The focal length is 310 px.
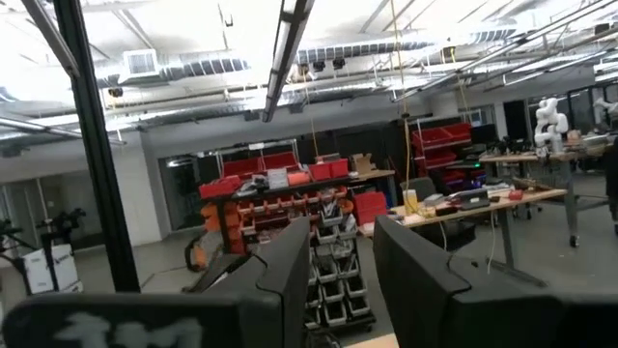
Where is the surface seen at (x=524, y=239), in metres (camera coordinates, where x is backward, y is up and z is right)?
(-3.595, -0.727, 2.492)

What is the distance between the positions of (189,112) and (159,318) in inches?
214.56

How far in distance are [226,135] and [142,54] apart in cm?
210.5

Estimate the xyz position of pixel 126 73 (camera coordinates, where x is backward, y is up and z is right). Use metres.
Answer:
(-3.450, 1.143, -2.043)

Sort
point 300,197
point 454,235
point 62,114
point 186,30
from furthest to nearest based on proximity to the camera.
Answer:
point 62,114 → point 186,30 → point 454,235 → point 300,197

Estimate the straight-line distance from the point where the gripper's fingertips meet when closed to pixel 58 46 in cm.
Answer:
69.9

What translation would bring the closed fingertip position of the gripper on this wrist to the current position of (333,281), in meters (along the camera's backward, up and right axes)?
(-2.271, -0.783, 0.167)

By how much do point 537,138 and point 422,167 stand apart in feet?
6.592

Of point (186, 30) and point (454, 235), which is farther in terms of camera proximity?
point (186, 30)

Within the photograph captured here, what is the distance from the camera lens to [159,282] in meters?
4.210

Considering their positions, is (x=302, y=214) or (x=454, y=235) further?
(x=454, y=235)

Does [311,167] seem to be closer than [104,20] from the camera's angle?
Yes

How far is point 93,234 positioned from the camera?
4.701m

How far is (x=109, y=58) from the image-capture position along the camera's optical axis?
3.610 m

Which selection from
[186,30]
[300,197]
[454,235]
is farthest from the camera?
[186,30]

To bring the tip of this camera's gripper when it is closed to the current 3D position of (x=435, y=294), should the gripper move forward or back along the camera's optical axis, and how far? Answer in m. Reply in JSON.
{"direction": "back", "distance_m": 0.046}

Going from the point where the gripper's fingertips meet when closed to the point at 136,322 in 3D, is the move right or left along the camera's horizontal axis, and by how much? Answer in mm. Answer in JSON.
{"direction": "left", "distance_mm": 30}

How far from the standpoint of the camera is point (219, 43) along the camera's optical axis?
379.2 centimetres

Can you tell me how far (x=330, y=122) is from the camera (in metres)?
5.495

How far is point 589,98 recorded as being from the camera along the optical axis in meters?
4.714

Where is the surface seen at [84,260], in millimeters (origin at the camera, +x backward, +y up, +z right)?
(-4870, -1320, -3558)

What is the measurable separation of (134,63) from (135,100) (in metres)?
1.347

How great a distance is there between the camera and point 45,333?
0.116ft

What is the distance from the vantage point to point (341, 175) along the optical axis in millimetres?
2384

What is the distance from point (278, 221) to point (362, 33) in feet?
9.984

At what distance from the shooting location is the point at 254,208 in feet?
7.596

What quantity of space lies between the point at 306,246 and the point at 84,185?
5780mm
